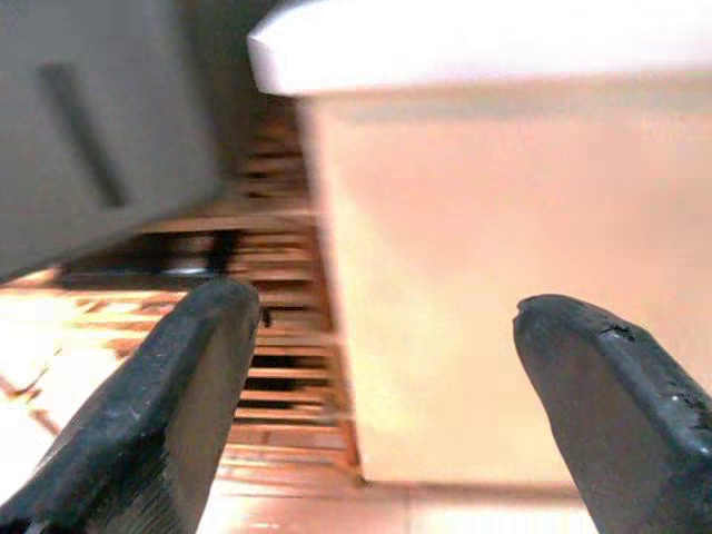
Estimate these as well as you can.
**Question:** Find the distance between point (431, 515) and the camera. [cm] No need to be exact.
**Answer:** 78

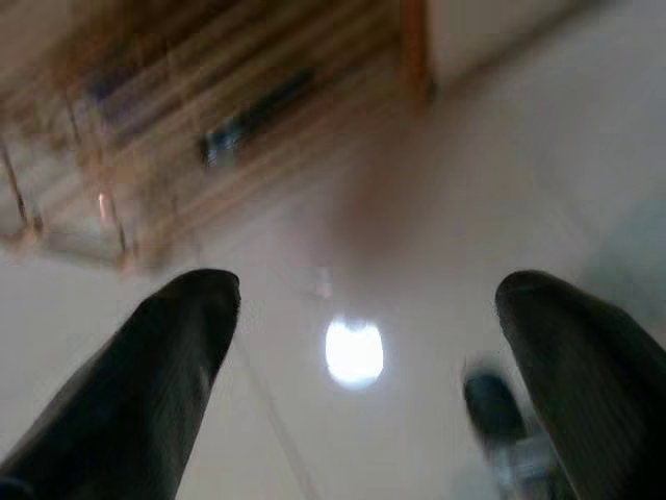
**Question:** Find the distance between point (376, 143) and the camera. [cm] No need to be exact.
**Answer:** 84

